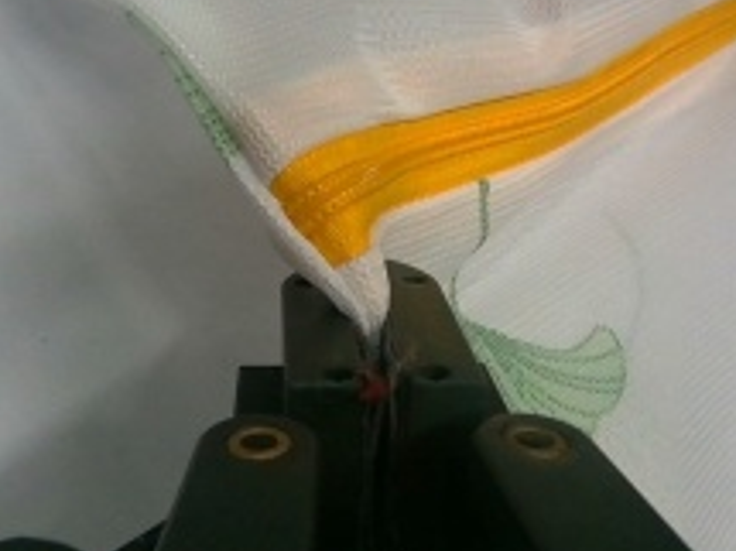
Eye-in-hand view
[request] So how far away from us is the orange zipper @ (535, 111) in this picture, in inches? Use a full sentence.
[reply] From the viewpoint of this photo, the orange zipper @ (535, 111) is 6.8 in away.
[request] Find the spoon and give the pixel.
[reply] I don't see the spoon anywhere in the frame.
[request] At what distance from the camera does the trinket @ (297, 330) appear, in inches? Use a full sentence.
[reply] There isn't a trinket in this view.
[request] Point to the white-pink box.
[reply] I don't see the white-pink box anywhere in the frame.
